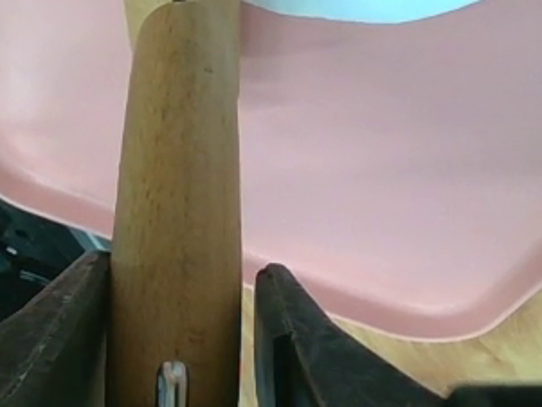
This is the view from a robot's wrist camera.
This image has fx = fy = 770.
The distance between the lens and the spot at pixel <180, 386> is 11.1 cm.
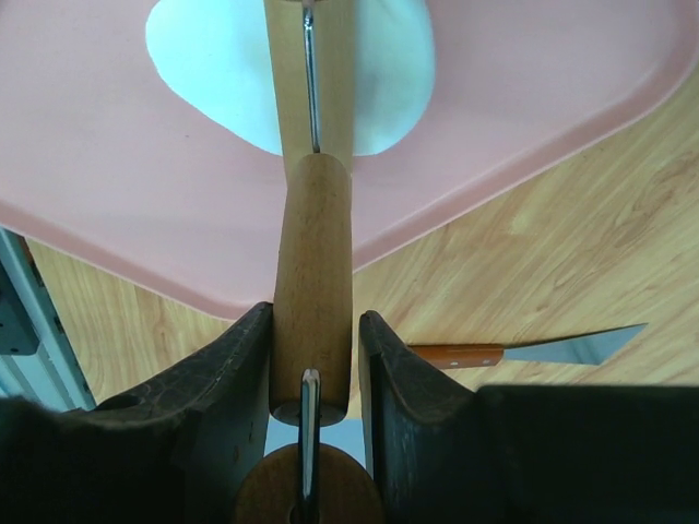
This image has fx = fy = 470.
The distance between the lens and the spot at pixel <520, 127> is 23.3 cm.
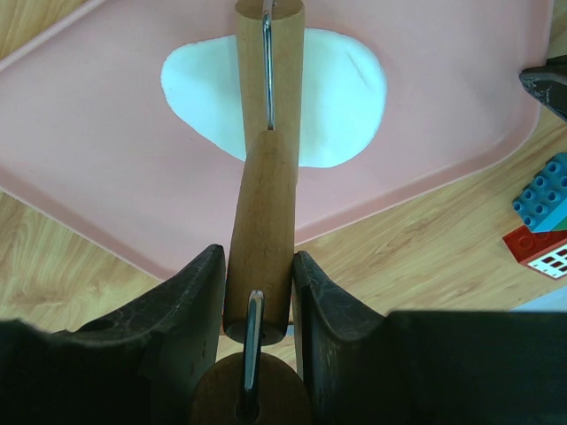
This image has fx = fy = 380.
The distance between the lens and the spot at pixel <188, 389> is 9.7 cm.
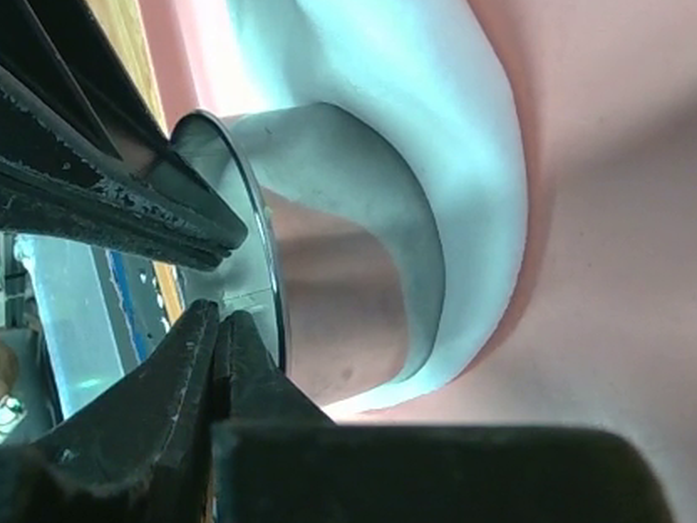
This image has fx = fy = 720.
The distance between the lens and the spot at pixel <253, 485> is 3.3 cm.
